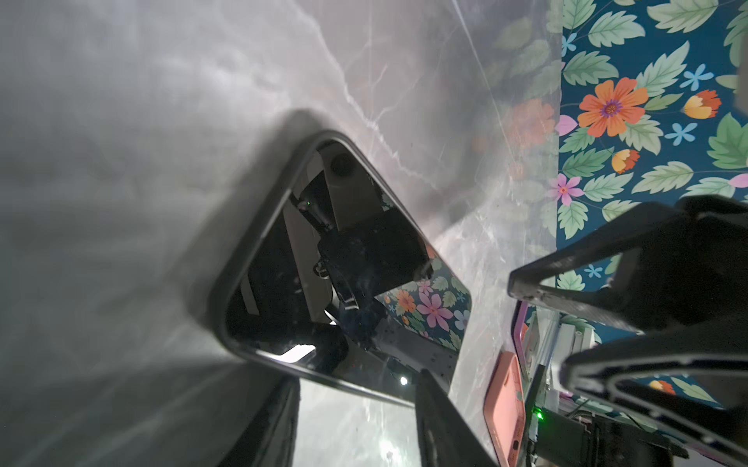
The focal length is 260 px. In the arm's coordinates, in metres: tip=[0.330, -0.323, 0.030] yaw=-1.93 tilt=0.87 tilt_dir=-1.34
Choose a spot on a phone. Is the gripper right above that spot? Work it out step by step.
Phone: pixel (339, 302)
Spot straight below the gripper: (332, 372)
Offset right in the picture ≈ 0.002 m
Offset up in the picture ≈ 0.025 m
Picture right, in the arm's axes = (cos(yaw), sin(yaw)) = (cos(-1.93), sin(-1.93)) = (-0.352, -0.936)
Picture up, in the arm's axes = (-sin(yaw), cos(yaw)) = (0.936, -0.352)
Move = offset right · picture right + offset up · picture up = 0.002 · (-0.352, -0.936) + 0.025 · (0.936, -0.352) = (0.023, -0.011) m
New position = tip + move = (0.330, -0.323) + (0.023, -0.011) = (0.353, -0.334) m
Distance to move = √(0.023² + (-0.011)²) = 0.025 m
Lined up (within 0.02 m)? 0.025 ≥ 0.02, so no
